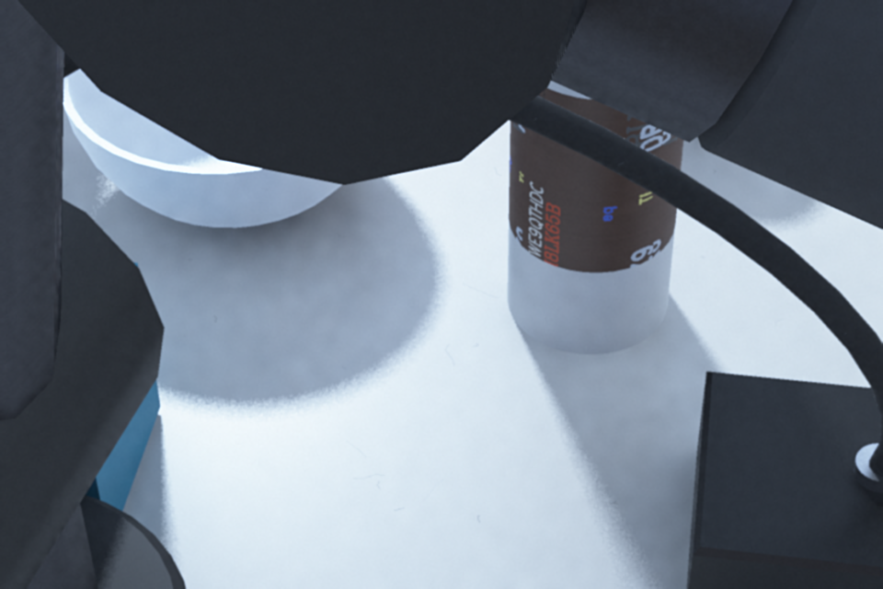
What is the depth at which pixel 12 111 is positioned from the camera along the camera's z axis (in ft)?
1.282

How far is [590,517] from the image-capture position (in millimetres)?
633

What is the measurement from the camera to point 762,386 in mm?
619

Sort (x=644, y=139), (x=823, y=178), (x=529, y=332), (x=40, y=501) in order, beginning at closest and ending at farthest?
(x=823, y=178), (x=40, y=501), (x=644, y=139), (x=529, y=332)

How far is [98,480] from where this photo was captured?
60.4cm

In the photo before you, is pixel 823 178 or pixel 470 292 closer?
pixel 823 178

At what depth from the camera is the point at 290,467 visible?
0.651m

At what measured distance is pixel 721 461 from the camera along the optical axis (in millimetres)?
595

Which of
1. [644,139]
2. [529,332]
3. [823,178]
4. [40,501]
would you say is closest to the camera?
[823,178]

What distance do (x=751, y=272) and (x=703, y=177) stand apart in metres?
0.059

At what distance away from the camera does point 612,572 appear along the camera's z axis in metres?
0.616

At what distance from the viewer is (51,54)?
0.397m

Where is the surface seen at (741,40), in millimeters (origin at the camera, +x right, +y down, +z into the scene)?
(43, -37, 274)

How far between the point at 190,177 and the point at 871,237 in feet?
0.860

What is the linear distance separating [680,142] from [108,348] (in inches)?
9.28

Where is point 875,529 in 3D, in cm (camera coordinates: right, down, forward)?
(13.1, 7.1, 57.5)

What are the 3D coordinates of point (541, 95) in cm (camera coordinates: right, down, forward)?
(3.3, -6.5, 62.0)

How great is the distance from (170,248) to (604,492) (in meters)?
0.203

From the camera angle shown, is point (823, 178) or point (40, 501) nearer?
point (823, 178)

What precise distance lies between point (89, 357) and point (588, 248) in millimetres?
222

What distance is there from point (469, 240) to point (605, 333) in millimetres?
80

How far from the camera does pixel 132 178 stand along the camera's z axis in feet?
2.285

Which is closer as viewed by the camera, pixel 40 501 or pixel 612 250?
pixel 40 501
